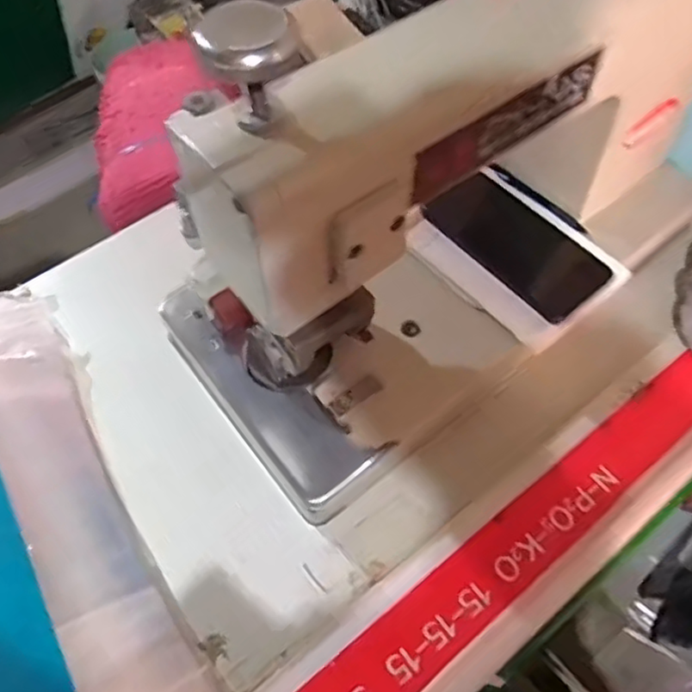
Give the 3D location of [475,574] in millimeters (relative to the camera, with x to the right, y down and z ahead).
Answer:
(93, 166, 486)

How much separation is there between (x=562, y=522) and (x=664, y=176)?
330 mm

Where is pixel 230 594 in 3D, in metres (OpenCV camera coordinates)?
(-0.089, 0.185, 0.487)

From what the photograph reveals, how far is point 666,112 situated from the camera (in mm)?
538

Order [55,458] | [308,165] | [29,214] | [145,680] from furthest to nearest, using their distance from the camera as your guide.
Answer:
1. [29,214]
2. [55,458]
3. [145,680]
4. [308,165]

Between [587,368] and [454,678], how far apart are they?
0.867 feet

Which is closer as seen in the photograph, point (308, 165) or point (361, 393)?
point (308, 165)

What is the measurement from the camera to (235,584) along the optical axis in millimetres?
489

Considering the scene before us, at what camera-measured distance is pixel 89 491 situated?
0.500 meters

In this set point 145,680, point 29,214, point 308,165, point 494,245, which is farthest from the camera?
point 29,214

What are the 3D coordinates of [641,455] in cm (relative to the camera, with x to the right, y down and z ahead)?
(23.4, 8.5, 53.1)

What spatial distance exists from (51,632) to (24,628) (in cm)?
1.7

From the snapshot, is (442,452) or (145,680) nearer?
(145,680)

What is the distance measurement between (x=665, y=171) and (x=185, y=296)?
1.497 feet

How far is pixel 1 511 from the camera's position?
1.471 feet

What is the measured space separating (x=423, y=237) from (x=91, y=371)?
1.113 feet

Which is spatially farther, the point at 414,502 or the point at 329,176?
the point at 414,502

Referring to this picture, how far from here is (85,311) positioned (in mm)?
589

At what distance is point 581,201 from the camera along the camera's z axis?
604mm

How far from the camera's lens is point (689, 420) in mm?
543

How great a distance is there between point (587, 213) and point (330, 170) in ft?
1.197

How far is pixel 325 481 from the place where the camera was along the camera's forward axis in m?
0.479

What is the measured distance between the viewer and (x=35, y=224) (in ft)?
4.935
